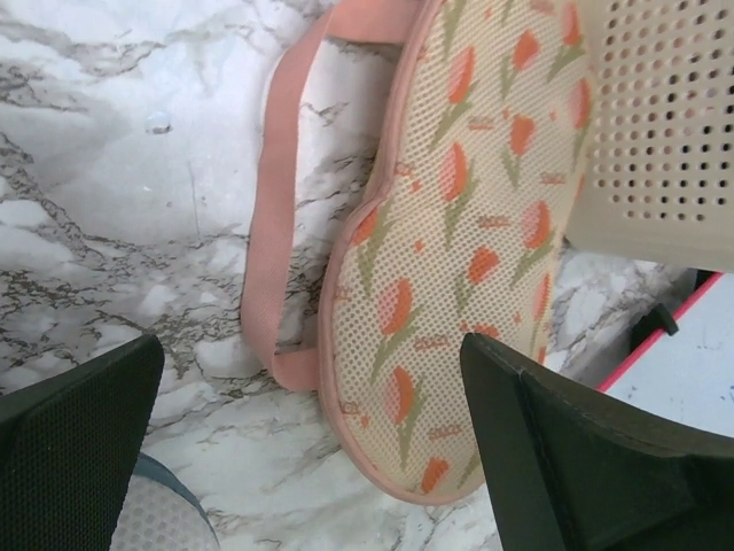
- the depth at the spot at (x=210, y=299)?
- 226 mm
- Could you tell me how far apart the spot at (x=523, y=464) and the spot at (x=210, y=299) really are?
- 164 mm
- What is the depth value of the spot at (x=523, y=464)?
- 103 mm
